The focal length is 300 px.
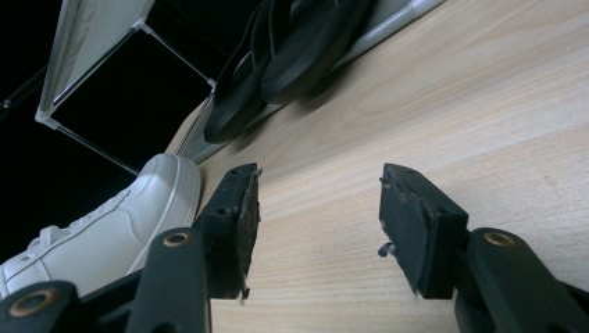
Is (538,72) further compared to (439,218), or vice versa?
(538,72)

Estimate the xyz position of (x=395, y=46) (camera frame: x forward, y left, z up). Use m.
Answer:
(0.202, -0.068, 0.081)

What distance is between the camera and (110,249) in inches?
9.82

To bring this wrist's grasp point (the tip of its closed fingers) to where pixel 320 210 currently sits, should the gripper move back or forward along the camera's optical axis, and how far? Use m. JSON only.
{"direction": "forward", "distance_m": 0.053}

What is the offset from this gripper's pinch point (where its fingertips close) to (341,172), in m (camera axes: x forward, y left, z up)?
(0.057, -0.017, 0.003)

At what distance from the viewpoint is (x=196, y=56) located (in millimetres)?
1676

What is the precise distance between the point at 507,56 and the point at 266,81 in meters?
0.161

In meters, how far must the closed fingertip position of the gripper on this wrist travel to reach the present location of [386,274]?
0.043

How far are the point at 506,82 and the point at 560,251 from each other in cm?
7.2

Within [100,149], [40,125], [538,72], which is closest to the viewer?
[538,72]

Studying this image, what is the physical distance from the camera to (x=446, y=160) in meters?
0.123

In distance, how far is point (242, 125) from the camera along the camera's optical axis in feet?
0.934

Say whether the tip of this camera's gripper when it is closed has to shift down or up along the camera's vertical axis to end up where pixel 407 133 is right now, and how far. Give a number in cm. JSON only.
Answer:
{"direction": "up", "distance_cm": 2.2}

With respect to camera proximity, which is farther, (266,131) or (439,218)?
(266,131)

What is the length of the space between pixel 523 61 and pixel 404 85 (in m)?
0.058

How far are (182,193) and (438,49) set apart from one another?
10.13 inches

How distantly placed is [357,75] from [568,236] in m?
0.163

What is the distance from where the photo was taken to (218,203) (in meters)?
0.079

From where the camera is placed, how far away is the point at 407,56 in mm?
185

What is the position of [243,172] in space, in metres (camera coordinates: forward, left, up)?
(0.098, 0.016, -0.002)

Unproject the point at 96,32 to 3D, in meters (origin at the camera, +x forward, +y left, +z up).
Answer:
(0.367, 0.242, 0.164)

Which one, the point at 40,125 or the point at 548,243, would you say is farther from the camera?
the point at 40,125

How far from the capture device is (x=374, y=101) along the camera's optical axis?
18.4cm

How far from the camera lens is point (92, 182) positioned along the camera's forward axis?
121.8 centimetres

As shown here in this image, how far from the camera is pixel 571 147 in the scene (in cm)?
9.2

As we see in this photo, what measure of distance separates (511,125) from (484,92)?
0.94 inches

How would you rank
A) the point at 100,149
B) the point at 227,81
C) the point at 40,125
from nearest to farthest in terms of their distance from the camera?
1. the point at 227,81
2. the point at 100,149
3. the point at 40,125
